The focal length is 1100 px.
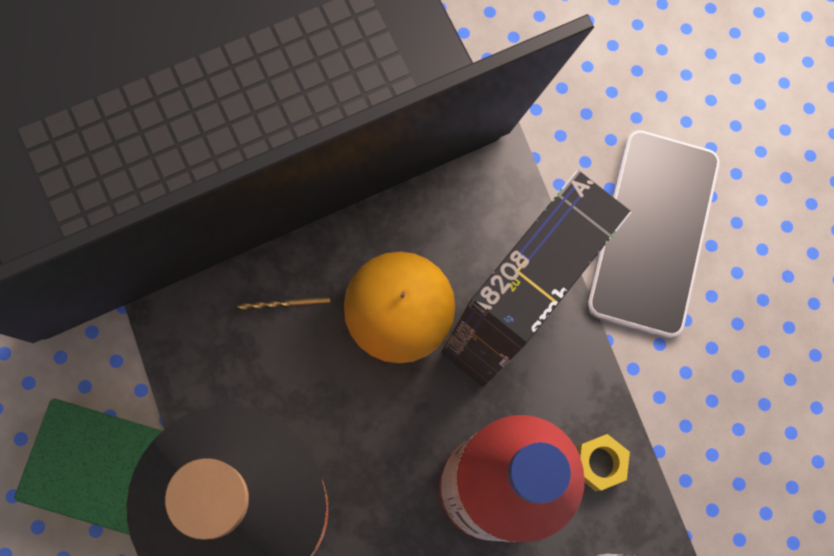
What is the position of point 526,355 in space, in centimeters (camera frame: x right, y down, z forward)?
(7.5, 5.3, 75.6)

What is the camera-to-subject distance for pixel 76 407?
2.306ft

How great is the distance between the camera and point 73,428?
0.70 meters

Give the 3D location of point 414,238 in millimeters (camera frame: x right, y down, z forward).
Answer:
(-2, -28, 770)

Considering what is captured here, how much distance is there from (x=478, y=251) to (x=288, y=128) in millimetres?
158

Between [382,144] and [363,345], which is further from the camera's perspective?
[363,345]

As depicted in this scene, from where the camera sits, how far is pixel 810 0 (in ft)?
2.74

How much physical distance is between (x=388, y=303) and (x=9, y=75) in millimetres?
316

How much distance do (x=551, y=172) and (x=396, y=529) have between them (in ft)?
0.89

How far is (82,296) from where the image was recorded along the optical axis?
646 millimetres

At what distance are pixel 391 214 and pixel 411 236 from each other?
0.02 m

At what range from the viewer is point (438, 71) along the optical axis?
0.79 meters

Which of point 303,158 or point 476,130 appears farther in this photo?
point 476,130

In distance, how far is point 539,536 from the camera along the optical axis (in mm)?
597

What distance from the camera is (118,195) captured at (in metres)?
0.75

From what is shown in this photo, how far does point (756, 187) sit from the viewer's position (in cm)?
79.7

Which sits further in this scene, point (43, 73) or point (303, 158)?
point (43, 73)

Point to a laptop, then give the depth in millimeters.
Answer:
[210,108], 767 millimeters
